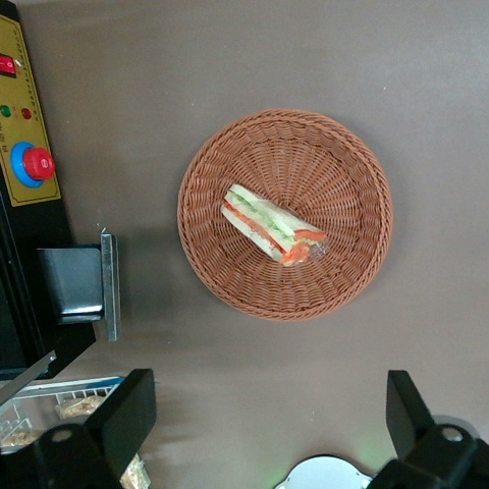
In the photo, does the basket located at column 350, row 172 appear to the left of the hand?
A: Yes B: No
B
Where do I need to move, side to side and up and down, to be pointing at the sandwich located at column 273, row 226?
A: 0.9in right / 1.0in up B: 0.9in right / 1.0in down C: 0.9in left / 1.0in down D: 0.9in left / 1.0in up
D
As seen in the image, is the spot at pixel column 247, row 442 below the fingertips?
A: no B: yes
B
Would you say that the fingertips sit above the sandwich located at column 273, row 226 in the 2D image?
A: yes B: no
B
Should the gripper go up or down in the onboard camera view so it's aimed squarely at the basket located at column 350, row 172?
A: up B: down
A
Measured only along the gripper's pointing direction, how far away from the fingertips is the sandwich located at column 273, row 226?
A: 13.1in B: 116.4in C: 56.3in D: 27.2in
A
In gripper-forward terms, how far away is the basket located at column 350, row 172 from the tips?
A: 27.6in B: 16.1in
B
